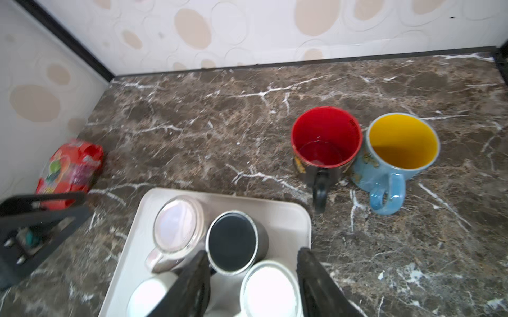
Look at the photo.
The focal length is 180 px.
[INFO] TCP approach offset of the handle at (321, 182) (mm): 151
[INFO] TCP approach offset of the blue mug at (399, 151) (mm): 199
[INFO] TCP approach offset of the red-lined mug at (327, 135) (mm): 262
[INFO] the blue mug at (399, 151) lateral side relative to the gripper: right
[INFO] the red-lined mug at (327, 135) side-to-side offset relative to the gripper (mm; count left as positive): -146
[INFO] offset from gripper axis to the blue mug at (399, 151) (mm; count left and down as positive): -242, 35
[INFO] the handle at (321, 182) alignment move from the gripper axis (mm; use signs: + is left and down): -101, 59
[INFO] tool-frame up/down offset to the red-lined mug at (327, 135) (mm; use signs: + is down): 34
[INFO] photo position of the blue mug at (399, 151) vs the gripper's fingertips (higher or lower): higher
